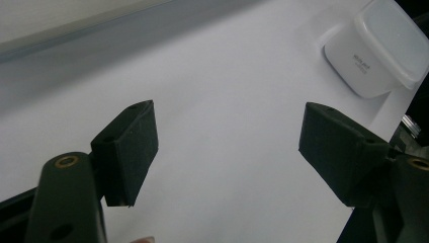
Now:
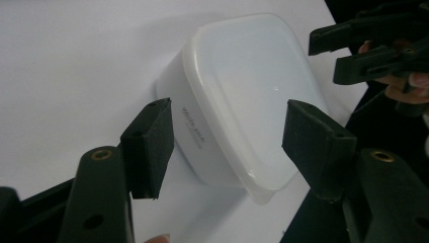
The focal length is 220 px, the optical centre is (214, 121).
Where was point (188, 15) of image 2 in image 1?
[243, 41]
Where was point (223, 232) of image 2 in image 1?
[297, 207]
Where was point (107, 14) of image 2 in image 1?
[190, 55]
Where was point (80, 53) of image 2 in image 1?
[179, 85]
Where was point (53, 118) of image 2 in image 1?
[172, 130]
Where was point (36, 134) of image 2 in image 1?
[165, 141]
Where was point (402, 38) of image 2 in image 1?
out of view
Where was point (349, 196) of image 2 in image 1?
on the gripper
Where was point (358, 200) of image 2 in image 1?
on the gripper
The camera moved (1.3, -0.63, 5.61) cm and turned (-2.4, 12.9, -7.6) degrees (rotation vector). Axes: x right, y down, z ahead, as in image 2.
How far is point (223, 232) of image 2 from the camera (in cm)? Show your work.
Same point in image 1: (297, 207)
Lens distortion: small
Corrected for the turn = (297, 207) rotated by (2.4, -12.9, 7.6) degrees = (233, 199)
Parallax in y = 199 − 232 = -33 px
Pixels from centre = 199 − 121 = 78 px
Depth = (focal length × move down − pixels from centre × move ahead) ÷ parallax = (220 × (-0.63) − 78 × 5.61) ÷ (-33) = (-138.6 − 437.58) ÷ (-33) = -576.18 ÷ (-33) = 17.5 cm
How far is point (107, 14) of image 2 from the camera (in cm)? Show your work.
Same point in image 1: (190, 55)
Lens distortion: small
Corrected for the turn = (190, 55) rotated by (2.4, -12.9, 7.6) degrees = (148, 35)
Parallax in x = 148 − 107 = 41 px
Pixels from centre = 148 − 214 = -66 px
Depth = (focal length × move right − pixels from centre × move ahead) ÷ parallax = (220 × 1.3 − (-66) × 5.61) ÷ 41 = (286 − (-370.26)) ÷ 41 = 656.26 ÷ 41 = 16.0 cm
